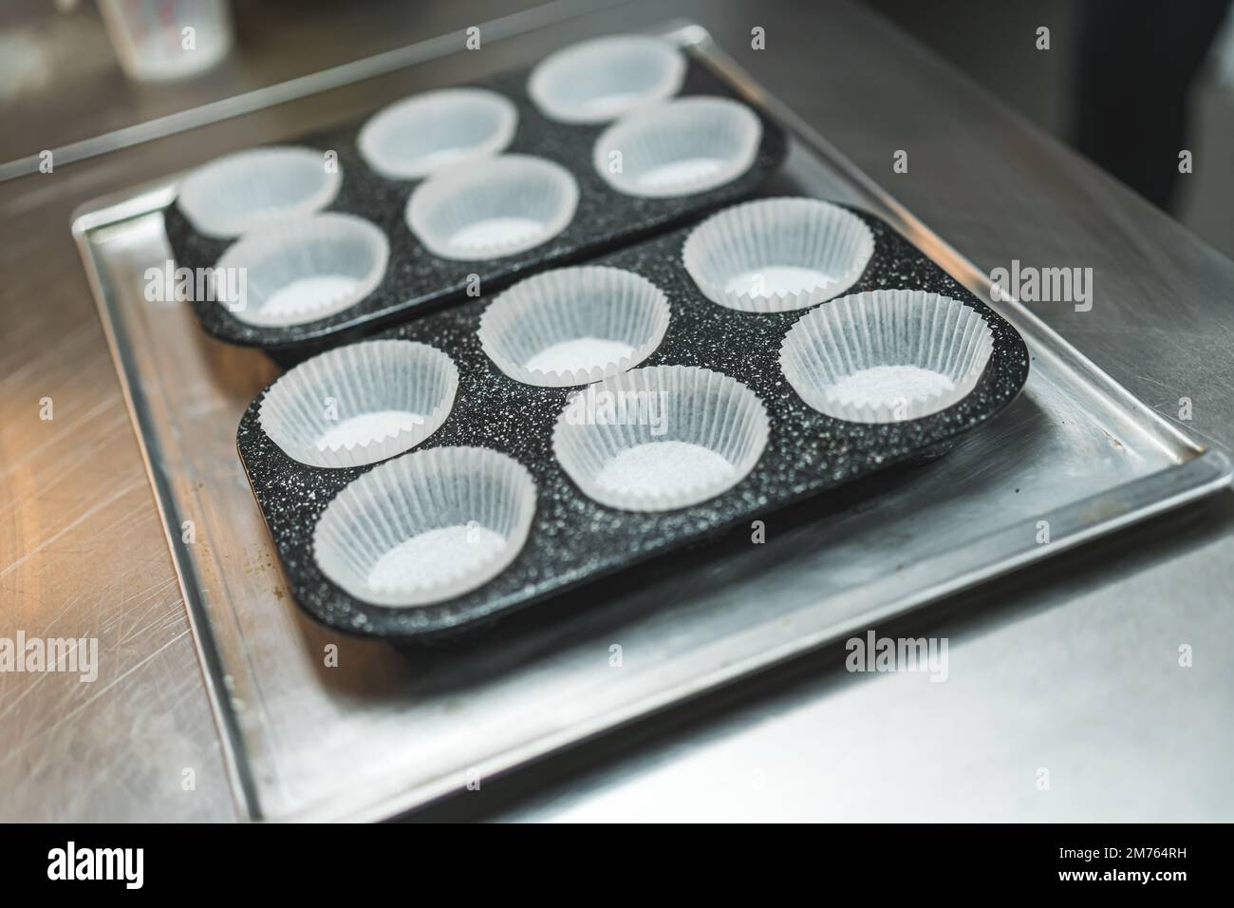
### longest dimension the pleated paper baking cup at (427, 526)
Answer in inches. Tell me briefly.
close to 3 inches

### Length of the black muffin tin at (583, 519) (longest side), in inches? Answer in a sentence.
It measures roughly 10 inches.

